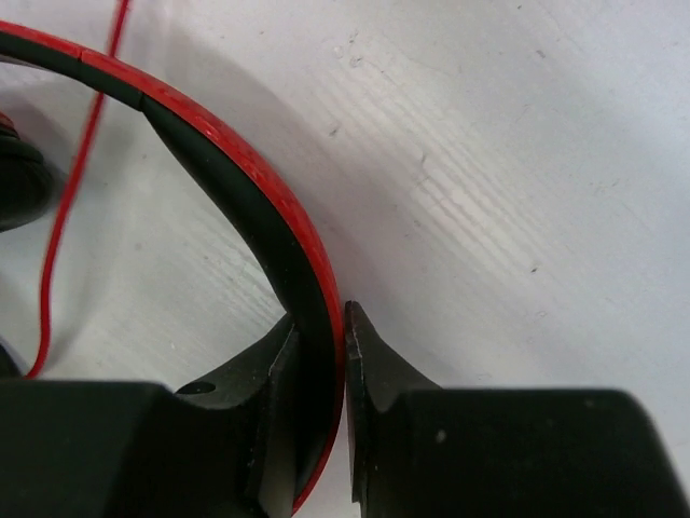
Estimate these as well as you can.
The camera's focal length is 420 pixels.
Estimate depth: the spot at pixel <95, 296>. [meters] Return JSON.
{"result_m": 0.153}

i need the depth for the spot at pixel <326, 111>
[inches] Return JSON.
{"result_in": 5.3}

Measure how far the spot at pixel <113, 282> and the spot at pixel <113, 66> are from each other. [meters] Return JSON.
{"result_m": 0.077}

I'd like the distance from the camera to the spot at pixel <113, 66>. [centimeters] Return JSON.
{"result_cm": 10.6}

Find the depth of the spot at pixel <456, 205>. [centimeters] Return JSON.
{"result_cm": 14.0}

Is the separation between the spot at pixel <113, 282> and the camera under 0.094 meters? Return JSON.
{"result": false}

